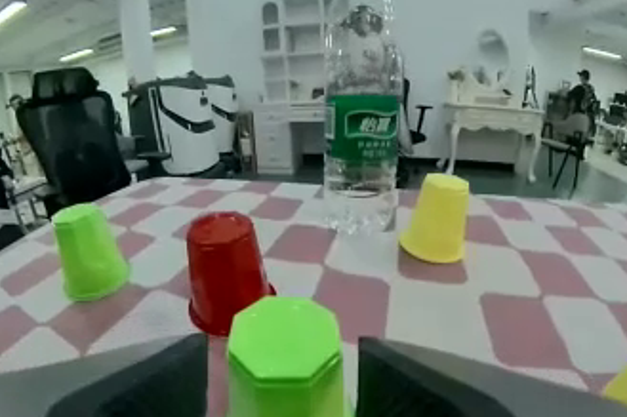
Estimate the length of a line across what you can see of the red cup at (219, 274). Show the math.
Real span ≈ 5.3 cm
Edges: (189, 276), (263, 272)
Span in pixels = √((263 - 189)² + (276 - 272)²) = 74 px
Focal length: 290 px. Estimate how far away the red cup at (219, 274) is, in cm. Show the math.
Distance from the camera = focal length × real span / span in pixels = 290 × 5.3 / 74 = 20.8 cm
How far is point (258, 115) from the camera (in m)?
2.906
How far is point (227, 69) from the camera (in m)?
3.236
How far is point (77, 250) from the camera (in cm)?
23.0
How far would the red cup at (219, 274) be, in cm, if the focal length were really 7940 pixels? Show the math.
Distance from the camera = focal length × real span / span in pixels = 7940 × 5.3 / 74 = 568.7 cm
